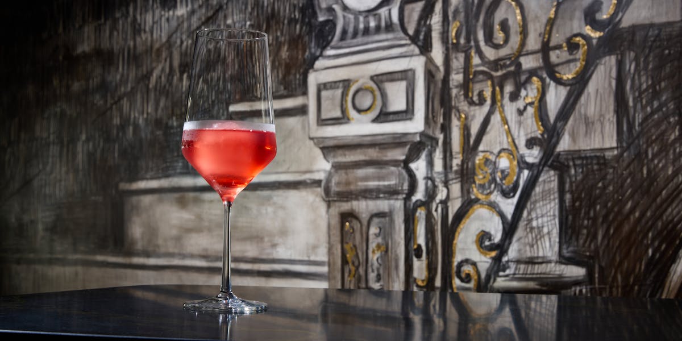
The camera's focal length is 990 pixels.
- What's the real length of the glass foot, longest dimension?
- 66 millimeters
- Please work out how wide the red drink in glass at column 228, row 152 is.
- 80 millimeters
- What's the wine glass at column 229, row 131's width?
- 77 millimeters
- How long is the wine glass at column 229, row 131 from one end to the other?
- 240 millimeters
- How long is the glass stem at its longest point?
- 76 millimeters
